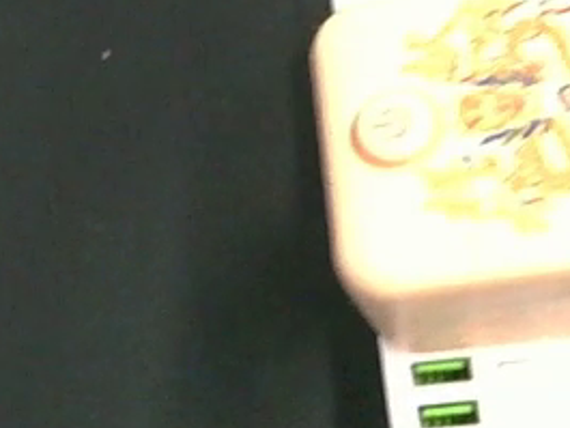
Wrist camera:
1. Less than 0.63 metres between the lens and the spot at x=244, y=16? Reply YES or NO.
YES
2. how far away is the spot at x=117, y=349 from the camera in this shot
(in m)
approximately 0.235 metres
